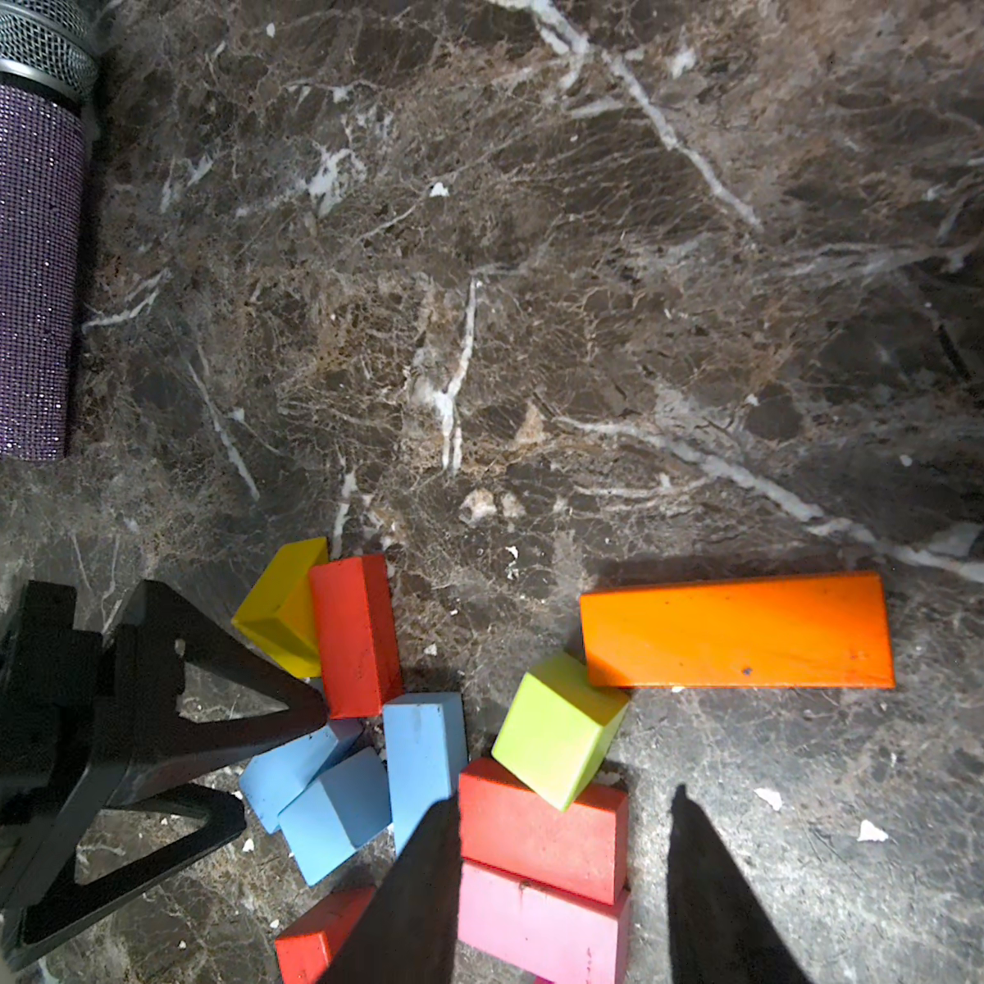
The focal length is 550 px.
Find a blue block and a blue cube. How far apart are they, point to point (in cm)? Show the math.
Blue block: pixel (426, 735), depth: about 20.8 cm
Blue cube: pixel (339, 814), depth: about 20.8 cm
Gap in the image plane: about 4.3 cm
Depth gap = 20.8 - 20.8 = 0.0 cm
Straight-line distance = sqrt(gap in the image plane^2 + depth gap^2) = sqrt(4.3^2 + 0.0^2) = 4.3 cm
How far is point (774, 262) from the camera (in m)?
0.175
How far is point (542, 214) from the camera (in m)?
0.207
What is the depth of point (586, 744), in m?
0.167
